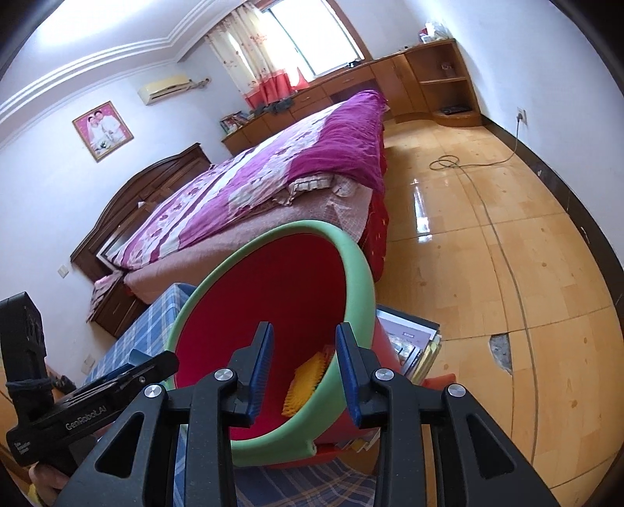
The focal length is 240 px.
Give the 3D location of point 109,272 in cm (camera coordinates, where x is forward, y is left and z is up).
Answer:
(158.1, 173.1, -5.0)

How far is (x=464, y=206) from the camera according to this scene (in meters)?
0.94

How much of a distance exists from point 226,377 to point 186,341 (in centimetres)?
23.0

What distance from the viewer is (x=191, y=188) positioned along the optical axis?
206.5 cm

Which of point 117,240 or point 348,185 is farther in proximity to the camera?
point 117,240

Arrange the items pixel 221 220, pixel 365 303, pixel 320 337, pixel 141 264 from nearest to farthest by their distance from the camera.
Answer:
1. pixel 365 303
2. pixel 320 337
3. pixel 221 220
4. pixel 141 264

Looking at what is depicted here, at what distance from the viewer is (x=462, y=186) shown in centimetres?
103.7

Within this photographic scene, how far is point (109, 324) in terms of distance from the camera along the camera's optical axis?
4.399 feet

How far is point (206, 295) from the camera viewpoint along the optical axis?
0.981 ft

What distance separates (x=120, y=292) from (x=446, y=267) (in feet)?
6.93

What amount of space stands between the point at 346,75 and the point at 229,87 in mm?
1812

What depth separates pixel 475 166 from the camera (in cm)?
108.5

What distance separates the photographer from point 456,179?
1099mm

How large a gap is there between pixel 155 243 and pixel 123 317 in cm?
67.8

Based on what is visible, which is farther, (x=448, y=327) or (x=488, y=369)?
(x=448, y=327)

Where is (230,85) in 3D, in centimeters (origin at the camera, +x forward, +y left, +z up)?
(268.1, 113.2, 267.3)

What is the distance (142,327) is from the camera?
40.5cm
